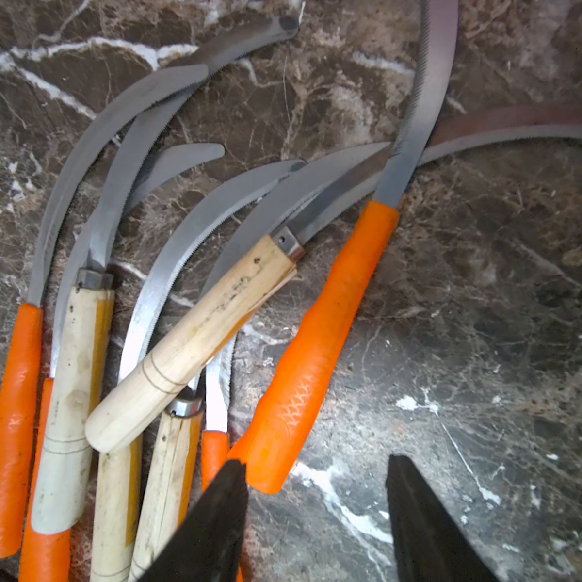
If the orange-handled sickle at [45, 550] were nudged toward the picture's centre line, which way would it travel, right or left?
Right
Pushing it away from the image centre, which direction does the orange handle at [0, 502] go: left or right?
Left
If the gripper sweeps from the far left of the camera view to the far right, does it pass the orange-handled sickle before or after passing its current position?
Before
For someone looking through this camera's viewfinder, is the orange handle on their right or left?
Left
